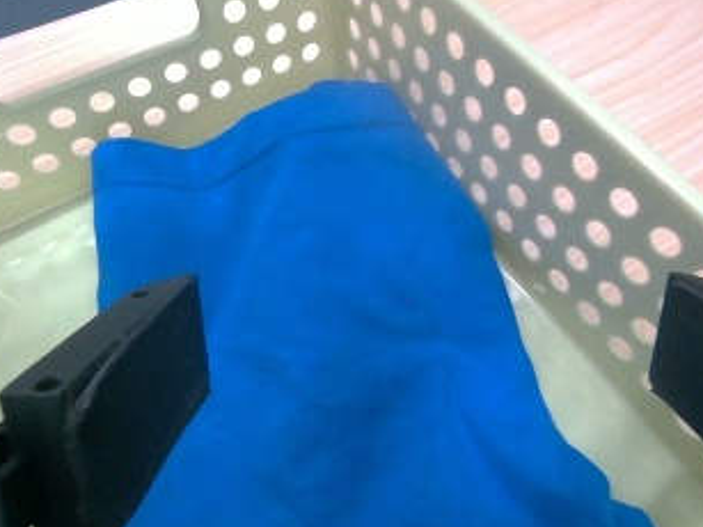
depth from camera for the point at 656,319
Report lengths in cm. 14.2
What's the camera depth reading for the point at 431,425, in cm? 15.6
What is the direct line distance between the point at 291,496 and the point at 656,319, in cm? 11.8
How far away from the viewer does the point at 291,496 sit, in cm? 14.3
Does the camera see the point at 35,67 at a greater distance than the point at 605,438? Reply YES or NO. YES
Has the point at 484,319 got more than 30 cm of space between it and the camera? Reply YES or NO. NO
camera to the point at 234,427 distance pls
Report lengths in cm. 15.9
